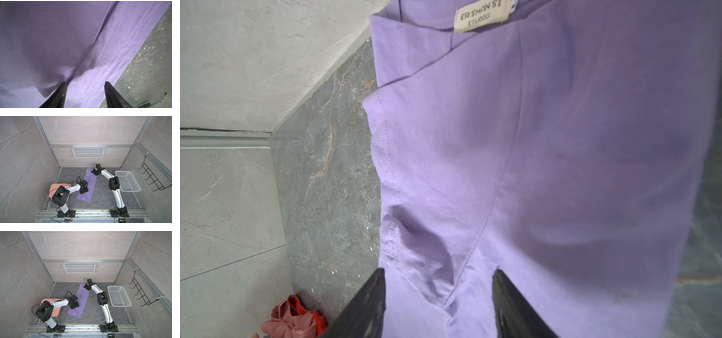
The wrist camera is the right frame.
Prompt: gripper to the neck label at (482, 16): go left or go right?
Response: Right.

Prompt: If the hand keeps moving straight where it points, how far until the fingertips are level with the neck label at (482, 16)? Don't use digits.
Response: Eight centimetres.

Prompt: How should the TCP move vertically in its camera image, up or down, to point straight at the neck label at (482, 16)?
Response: Up.

